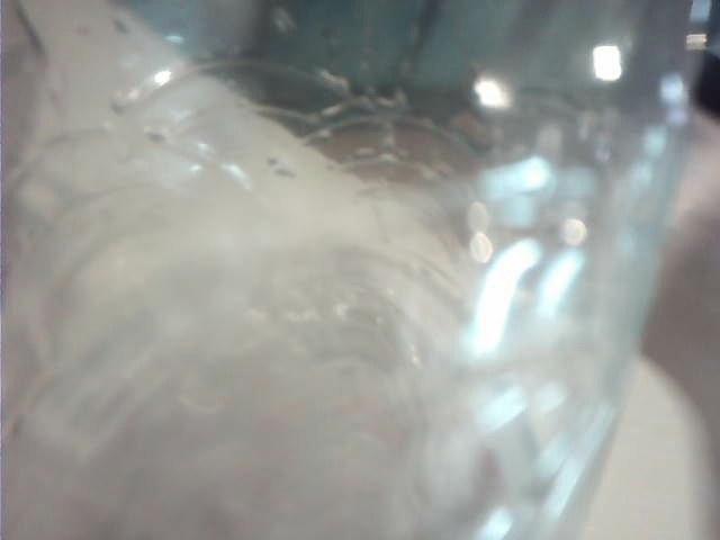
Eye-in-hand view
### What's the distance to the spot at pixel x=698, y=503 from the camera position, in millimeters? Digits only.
296

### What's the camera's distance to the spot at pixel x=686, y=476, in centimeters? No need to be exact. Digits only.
31

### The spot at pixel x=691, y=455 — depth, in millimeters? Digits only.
326

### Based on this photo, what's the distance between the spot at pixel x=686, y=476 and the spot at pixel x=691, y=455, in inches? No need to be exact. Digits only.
1

